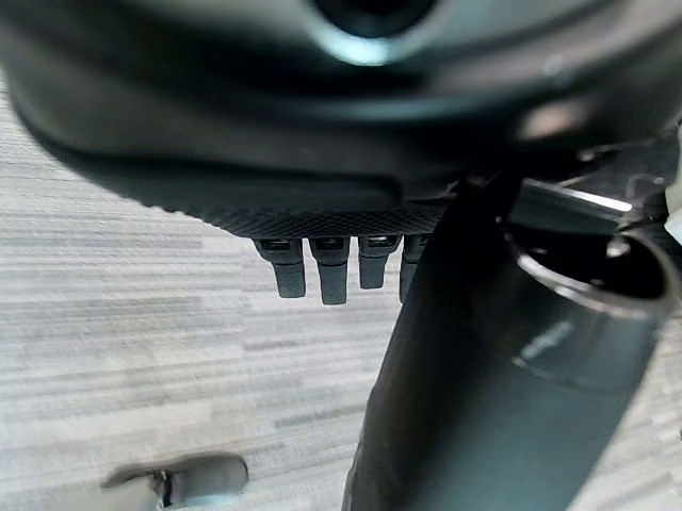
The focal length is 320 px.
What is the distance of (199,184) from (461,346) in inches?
2.31

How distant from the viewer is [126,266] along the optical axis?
550 millimetres

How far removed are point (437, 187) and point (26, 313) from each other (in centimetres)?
68.0

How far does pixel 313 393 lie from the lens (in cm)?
59.9

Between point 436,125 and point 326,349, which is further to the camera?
point 326,349

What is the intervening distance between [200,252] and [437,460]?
2.013 feet

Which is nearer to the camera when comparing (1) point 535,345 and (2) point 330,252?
(1) point 535,345

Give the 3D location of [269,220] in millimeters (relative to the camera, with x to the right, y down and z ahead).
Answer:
(-23, -13, 85)

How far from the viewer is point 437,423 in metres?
0.06

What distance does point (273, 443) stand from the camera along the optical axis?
1.827 feet

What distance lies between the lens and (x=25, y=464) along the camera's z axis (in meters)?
0.45

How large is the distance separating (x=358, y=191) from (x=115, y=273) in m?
0.63

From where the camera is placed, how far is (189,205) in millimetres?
72

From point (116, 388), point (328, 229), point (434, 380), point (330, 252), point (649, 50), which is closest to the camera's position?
point (649, 50)

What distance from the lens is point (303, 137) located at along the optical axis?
0.175ft

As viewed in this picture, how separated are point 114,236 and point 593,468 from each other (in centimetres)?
68.3

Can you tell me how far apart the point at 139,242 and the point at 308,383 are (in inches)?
15.50

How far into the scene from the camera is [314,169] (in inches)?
2.34

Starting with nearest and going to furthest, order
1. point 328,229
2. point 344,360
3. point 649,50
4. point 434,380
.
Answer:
point 649,50, point 434,380, point 328,229, point 344,360

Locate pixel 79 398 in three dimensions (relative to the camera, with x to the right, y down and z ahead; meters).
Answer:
(-0.420, 0.194, 0.489)

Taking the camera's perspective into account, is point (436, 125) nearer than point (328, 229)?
Yes

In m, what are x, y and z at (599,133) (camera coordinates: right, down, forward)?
(0.039, -0.022, 0.052)

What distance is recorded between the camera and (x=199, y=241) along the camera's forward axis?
600mm
